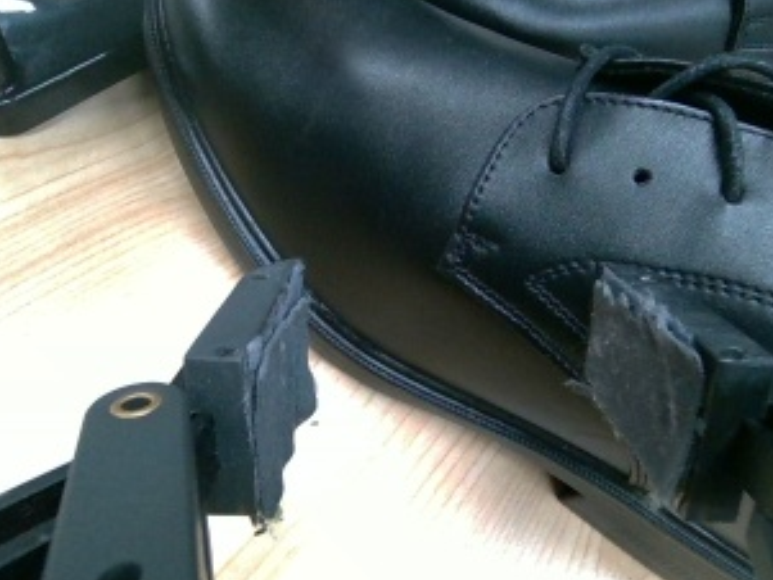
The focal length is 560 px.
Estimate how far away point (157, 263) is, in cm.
16.8
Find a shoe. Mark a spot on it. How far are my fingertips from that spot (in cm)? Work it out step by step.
Where the fingertips would meet: at (442, 305), depth ≈ 11.2 cm
Shoe: at (499, 186), depth ≈ 12.6 cm
Forward = object depth − fingertip depth = 12.6 − 11.2 = 1.4 cm
Right of the fingertips ≈ 1.4 cm
Down from the fingertips ≈ -2.7 cm
Total distance = √(forward² + right² + down²) = √(1.4² + 1.4² + (-2.7)²) = 3.3 cm
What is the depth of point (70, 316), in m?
0.155
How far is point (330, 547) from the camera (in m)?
0.151
